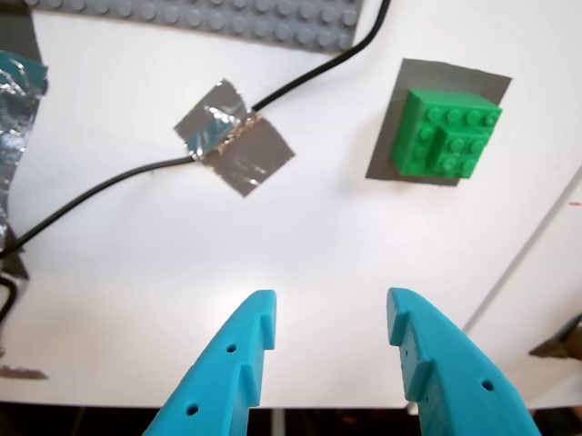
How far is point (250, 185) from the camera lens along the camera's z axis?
0.526 ft

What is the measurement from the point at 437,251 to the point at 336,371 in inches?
5.16

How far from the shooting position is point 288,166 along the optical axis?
155 millimetres

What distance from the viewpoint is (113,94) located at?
136 mm

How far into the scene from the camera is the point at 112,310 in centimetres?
21.3

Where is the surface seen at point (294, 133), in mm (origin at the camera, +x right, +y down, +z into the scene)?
(6, -45, 146)

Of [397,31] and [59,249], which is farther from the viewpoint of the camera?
[59,249]

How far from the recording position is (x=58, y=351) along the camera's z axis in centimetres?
23.9

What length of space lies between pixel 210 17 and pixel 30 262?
0.16 meters

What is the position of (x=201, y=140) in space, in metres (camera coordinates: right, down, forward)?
(-0.034, -0.042, 0.145)

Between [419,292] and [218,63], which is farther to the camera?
[419,292]

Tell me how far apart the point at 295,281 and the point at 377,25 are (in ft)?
0.43

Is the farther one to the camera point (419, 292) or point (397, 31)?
point (419, 292)

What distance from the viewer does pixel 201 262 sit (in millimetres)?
188

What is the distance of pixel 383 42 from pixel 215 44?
61 millimetres

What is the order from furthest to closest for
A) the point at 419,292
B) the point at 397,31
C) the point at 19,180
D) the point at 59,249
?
1. the point at 419,292
2. the point at 59,249
3. the point at 19,180
4. the point at 397,31

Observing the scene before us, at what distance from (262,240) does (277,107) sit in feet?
0.23

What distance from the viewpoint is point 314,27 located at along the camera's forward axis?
0.394 ft

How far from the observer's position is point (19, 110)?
0.14 meters

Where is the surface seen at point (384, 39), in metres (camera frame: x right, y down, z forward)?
(0.038, -0.073, 0.126)

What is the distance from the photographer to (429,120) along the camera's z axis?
12.2 centimetres

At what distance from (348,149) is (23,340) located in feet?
0.80

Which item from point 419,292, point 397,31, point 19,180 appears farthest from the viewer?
point 419,292
